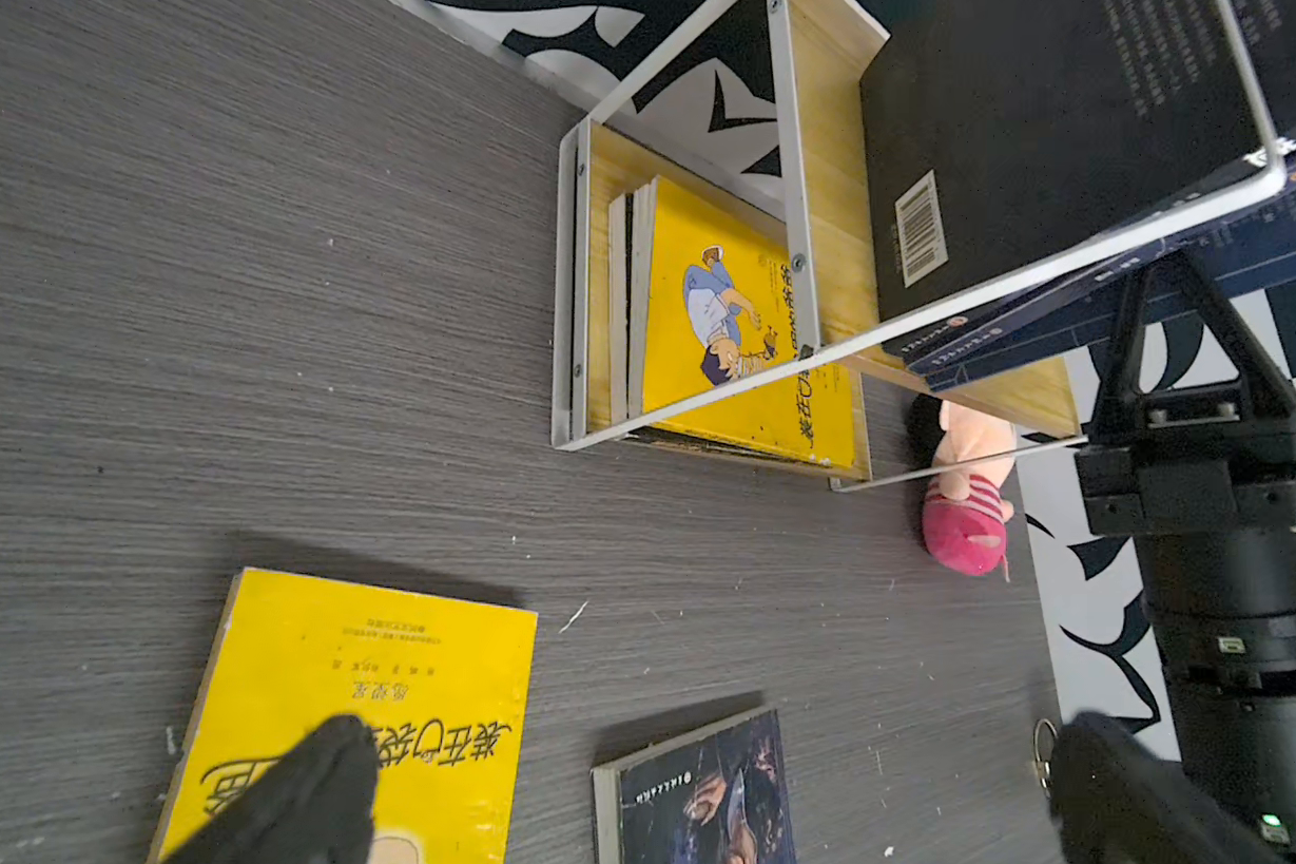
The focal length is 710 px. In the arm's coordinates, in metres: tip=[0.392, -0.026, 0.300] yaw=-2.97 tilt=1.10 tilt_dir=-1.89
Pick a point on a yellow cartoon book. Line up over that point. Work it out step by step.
Yellow cartoon book: at (722, 321)
Going straight down, the gripper lands at: (224, 736)
Offset right in the image ≈ 0.220 m
Offset up in the image ≈ 0.224 m
Image right, in the arm's axes = (cos(yaw), sin(yaw)) = (cos(-2.97), sin(-2.97)) = (-0.985, -0.171)
Image up, in the arm's axes = (-sin(yaw), cos(yaw)) = (0.171, -0.985)
Move = offset right × image right + offset up × image up = 0.220 × (-0.985, -0.171) + 0.224 × (0.171, -0.985) = (-0.178, -0.258) m
New position = tip + move = (0.392, -0.026) + (-0.178, -0.258) = (0.214, -0.284) m
Length of the move = √((-0.178)² + (-0.258)²) = 0.313 m
Lined up before moving (within 0.02 m)? 0.313 ≥ 0.02, so no
